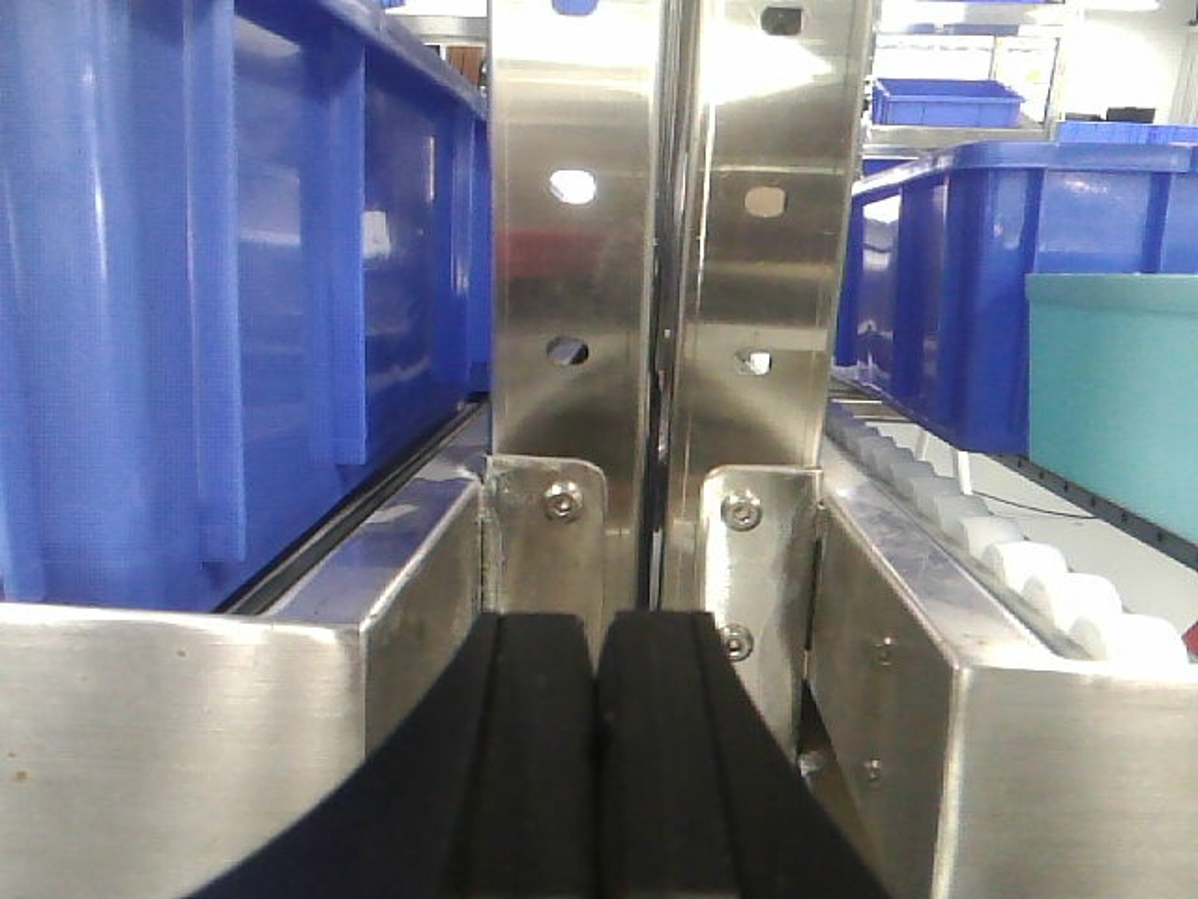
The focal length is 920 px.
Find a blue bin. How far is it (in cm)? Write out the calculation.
Pixel: (959, 223)
Endpoints: (1014, 452), (1020, 143)
Size in pixels = sqrt((1020 - 1014)^2 + (452 - 143)^2) = 309 px
Actual size ≈ 17.4 cm
Depth = focal length * actual size / size in pixels = 920 * 17.4 / 309 = 51.8 cm
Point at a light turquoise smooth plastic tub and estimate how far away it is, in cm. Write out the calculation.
Pixel: (1112, 336)
Endpoints: (1111, 276), (1111, 499)
Size in pixels = 499 - 276 = 223 px
Actual size ≈ 10.8 cm
Depth = focal length * actual size / size in pixels = 920 * 10.8 / 223 = 44.6 cm
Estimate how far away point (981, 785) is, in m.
0.172
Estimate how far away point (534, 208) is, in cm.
25.8
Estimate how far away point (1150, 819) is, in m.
0.173
